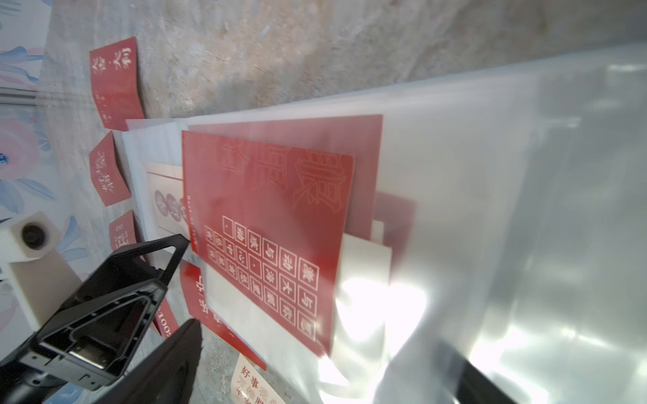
Which sits in front relative to the camera, the point at (42, 179) or the point at (530, 341)? -> the point at (530, 341)
Can you tell how far the point at (548, 17) is from the camera? -> about 7.9 centimeters
Estimate depth: the point at (41, 347). -> about 16.8 centimeters
So how far is the point at (41, 347) from the point at (42, 82)? -> about 59.8 centimeters
Assess if the point at (52, 173) is at a larger distance from the camera than the point at (347, 51). -> yep
Give me the range from the camera to the point at (42, 82). -> about 48.5 centimeters
